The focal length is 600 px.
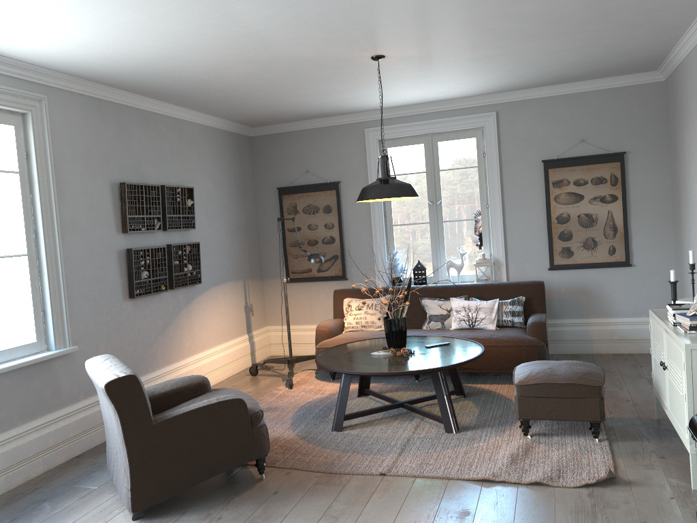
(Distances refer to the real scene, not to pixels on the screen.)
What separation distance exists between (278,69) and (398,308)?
2.07 m

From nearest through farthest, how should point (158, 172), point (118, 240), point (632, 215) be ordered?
point (118, 240), point (158, 172), point (632, 215)

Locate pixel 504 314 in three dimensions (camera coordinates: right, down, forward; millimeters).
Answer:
(1457, 529, 5631)

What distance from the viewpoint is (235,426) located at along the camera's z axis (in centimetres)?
347

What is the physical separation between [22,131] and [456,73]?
345 centimetres

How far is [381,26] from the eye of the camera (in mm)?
3854

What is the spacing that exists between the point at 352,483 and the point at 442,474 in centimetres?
52

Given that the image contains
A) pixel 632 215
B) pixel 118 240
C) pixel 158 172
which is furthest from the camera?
pixel 632 215

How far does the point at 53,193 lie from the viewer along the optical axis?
4.25 m

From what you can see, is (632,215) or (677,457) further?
(632,215)

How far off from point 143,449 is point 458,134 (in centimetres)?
464

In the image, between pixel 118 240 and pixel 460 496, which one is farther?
pixel 118 240

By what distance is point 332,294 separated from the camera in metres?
7.06

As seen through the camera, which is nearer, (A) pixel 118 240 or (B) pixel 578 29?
(B) pixel 578 29

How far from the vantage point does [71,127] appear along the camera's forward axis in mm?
4501

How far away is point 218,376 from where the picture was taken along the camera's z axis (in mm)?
6163

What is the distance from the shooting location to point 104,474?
12.9 ft

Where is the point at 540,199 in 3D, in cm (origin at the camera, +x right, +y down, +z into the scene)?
(199, -60, 626)

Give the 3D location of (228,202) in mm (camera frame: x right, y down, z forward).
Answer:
(-1322, -605, 6644)

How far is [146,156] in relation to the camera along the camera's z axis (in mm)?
5331

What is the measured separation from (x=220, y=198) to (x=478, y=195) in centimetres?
277

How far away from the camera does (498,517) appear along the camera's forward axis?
296 cm

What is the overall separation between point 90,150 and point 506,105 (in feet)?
13.3
